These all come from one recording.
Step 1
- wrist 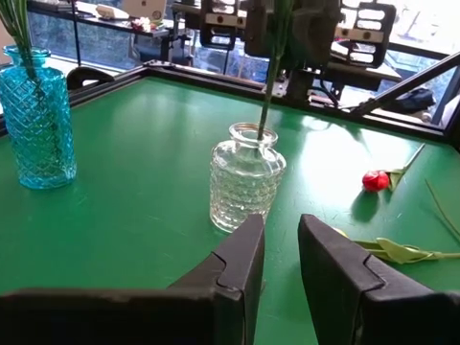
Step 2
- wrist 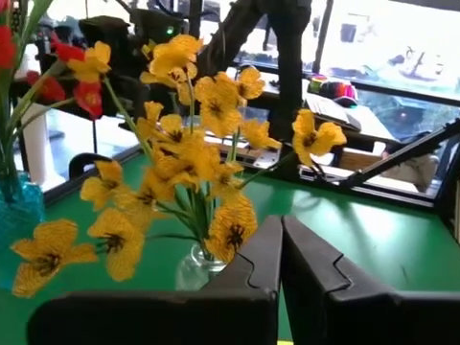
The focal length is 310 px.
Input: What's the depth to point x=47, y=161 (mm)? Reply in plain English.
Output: About 2544 millimeters.
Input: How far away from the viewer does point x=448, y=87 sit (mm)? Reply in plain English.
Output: Close to 3256 millimeters.
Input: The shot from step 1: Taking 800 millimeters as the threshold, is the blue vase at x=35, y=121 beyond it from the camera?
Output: No
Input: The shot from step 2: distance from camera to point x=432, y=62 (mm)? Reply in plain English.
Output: Maybe 3206 millimeters.
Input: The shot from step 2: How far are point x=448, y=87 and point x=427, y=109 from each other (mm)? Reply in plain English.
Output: They're about 306 millimeters apart.
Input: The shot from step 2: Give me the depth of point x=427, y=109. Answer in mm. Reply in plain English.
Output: The camera is 3337 millimeters from point x=427, y=109.
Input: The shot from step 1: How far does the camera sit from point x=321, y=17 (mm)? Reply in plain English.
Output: It's 269 millimeters away.
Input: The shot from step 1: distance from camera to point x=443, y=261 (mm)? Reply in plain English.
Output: Roughly 323 millimeters from the viewpoint.
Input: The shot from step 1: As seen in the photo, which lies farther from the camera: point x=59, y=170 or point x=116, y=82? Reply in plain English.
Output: Probably point x=116, y=82.
